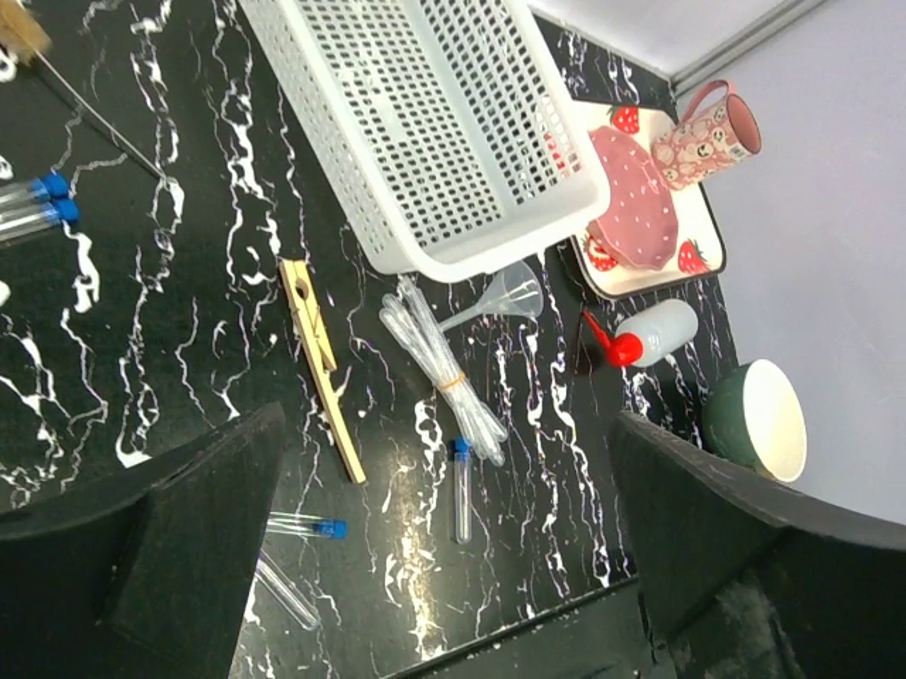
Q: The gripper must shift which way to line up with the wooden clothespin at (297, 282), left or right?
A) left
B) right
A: A)
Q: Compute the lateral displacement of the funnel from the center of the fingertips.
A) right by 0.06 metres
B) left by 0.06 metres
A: A)
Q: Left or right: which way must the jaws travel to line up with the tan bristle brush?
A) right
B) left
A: B)
